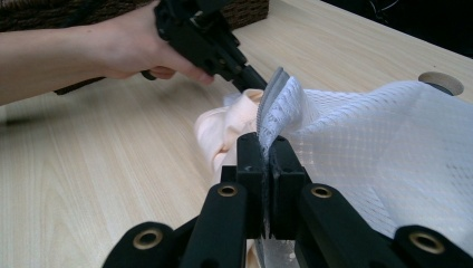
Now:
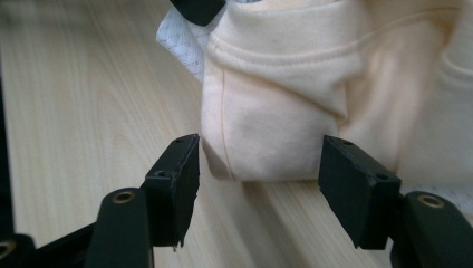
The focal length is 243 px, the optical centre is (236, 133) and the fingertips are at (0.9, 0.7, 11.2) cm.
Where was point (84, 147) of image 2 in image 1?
[30, 236]
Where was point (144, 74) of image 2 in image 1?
[84, 175]
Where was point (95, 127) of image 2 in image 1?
[41, 219]
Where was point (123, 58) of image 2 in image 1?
[70, 164]
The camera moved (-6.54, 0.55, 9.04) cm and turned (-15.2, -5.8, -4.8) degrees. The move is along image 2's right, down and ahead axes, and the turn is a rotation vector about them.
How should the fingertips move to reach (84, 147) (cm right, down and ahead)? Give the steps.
In image 1: (30, 236)
Lens distortion: small
Corrected for the turn = (30, 236) rotated by (15.2, 5.8, 4.8) degrees = (75, 148)
Parallax in x = 75 - 84 = -9 px, too small to triangulate
Estimated depth ~ 15.7 cm
Right of the camera = (x - centre x) * depth / focal length = (84 - 236) * 15.7 / 243 = -9.8 cm
Down from the camera = (y - centre y) * depth / focal length = (147 - 133) * 15.7 / 243 = 0.9 cm
From the fingertips = (right, down, depth) - fingertips = (-9.8, 0.9, 15.7) - (0.9, 0.7, 11.2) = (-10.7, 0.2, 4.5) cm
Would closing now pinch that exact spot? no
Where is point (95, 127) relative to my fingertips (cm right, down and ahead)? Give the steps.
In image 1: (41, 219)
Lens distortion: small, but there's too little parallax to triangulate reliably
Estimated depth ~ 16.3 cm
Right of the camera = (x - centre x) * depth / focal length = (95 - 236) * 16.3 / 243 = -9.5 cm
Down from the camera = (y - centre y) * depth / focal length = (127 - 133) * 16.3 / 243 = -0.4 cm
From the fingertips = (right, down, depth) - fingertips = (-9.5, -0.4, 16.3) - (0.9, 0.7, 11.2) = (-10.4, -1.1, 5.1) cm
Would closing now pinch that exact spot? no
